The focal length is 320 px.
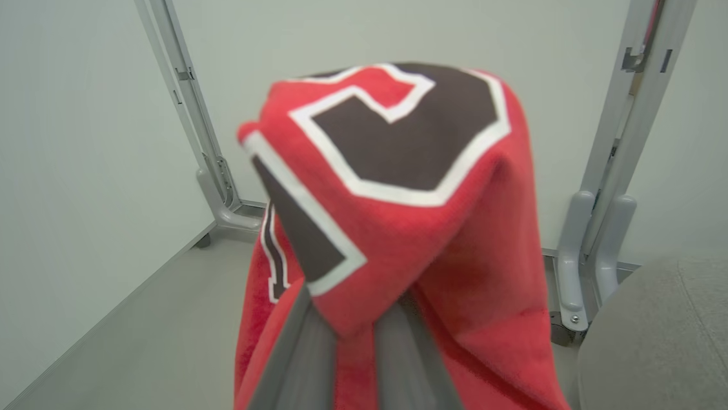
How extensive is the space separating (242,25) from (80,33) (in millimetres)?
321

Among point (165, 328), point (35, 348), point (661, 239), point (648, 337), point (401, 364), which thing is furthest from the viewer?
point (165, 328)

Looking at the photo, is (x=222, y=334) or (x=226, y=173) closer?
(x=222, y=334)

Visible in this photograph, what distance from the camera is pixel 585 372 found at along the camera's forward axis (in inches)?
17.72

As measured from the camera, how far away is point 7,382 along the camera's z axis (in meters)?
0.494

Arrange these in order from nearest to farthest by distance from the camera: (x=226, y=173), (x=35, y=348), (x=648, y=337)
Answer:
(x=648, y=337), (x=35, y=348), (x=226, y=173)

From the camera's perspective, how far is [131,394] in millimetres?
617

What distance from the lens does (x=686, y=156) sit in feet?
1.816

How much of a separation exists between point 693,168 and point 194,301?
1.096 meters

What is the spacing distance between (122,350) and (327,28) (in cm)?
87.5

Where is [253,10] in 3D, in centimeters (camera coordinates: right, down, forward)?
(-25.1, -44.3, 68.8)

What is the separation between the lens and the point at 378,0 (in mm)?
595

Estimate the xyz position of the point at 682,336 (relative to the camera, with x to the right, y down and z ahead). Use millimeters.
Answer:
(295, 122, 299)

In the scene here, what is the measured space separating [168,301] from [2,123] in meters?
0.539

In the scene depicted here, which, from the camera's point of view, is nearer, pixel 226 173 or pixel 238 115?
pixel 238 115

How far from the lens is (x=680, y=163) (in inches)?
22.10

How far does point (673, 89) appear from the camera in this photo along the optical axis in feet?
1.685

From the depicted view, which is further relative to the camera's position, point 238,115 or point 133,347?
point 238,115

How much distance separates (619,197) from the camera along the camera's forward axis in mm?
625

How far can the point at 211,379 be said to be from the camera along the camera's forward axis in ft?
2.062

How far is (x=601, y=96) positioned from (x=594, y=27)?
0.116 metres

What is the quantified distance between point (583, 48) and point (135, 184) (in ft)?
3.066

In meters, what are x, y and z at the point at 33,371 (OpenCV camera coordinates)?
(-0.621, 0.316, 0.534)
